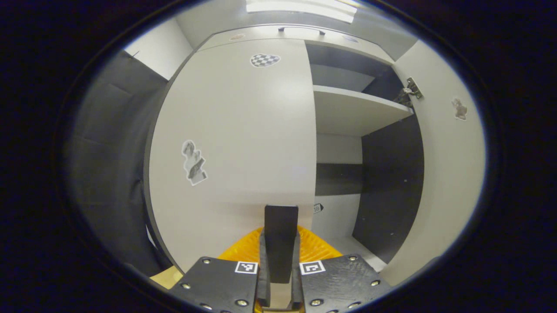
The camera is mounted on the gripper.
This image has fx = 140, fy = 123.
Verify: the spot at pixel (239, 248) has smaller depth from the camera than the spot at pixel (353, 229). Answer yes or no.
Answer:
yes
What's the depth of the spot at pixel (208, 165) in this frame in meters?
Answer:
0.164 metres
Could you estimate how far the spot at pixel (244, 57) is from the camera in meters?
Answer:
0.183 metres
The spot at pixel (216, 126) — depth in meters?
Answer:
0.170 metres
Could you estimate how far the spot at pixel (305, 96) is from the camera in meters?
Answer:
0.177 metres
